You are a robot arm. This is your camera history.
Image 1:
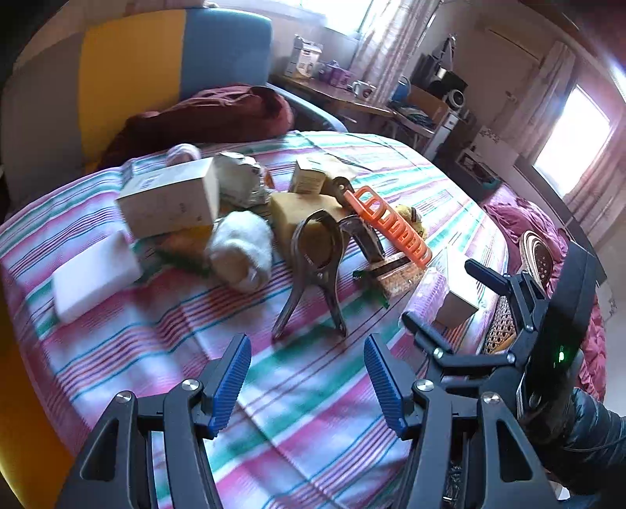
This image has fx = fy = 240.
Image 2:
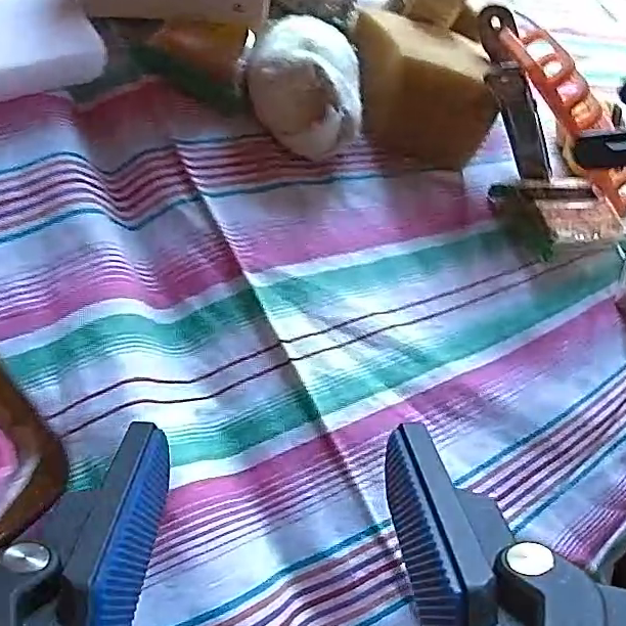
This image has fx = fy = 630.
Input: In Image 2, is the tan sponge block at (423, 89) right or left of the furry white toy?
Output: right
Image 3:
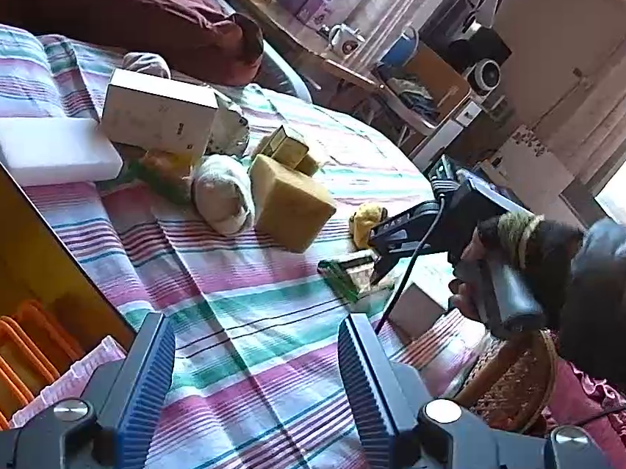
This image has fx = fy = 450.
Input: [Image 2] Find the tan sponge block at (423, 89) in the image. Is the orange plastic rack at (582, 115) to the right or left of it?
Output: right
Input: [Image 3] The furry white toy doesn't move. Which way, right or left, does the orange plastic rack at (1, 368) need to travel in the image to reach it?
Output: right
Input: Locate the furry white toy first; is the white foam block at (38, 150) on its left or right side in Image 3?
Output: left
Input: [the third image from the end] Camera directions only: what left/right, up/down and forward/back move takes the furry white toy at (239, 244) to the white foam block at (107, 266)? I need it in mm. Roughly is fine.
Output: 124 mm to the left, 17 mm down, 30 mm back
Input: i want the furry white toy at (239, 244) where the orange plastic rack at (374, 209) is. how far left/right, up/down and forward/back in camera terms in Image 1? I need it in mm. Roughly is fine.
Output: 121 mm to the right, 40 mm up, 35 mm forward
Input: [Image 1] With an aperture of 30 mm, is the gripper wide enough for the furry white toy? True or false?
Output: false
